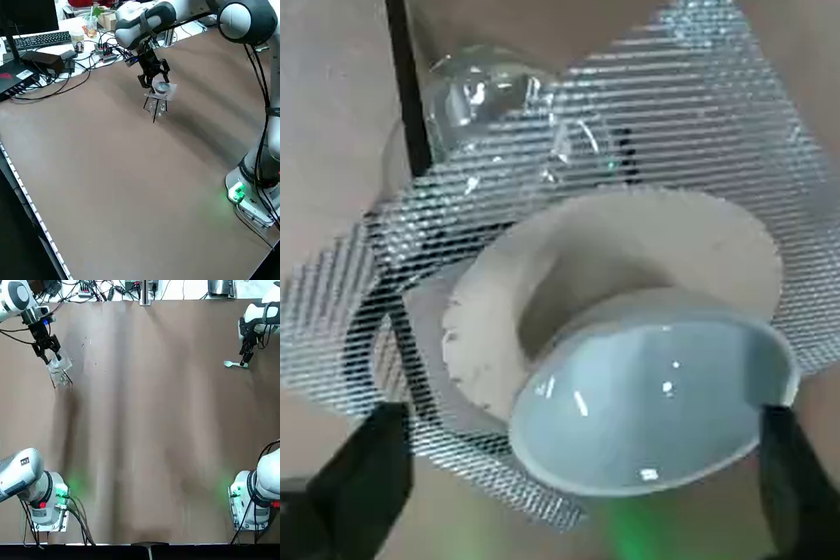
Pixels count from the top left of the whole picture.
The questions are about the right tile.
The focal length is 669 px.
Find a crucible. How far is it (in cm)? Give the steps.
Pixel: (648, 402)
Edges: (517, 458), (773, 330)
Size in the image = sqrt((773 - 517)^2 + (458 - 330)^2) = 286 px
Physical size: about 6.2 cm
Distance = focal length * physical size / size in the image = 669 * 6.2 / 286 = 14.5 cm
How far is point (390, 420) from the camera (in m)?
0.132
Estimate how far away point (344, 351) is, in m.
0.148
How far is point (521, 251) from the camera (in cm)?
14.4
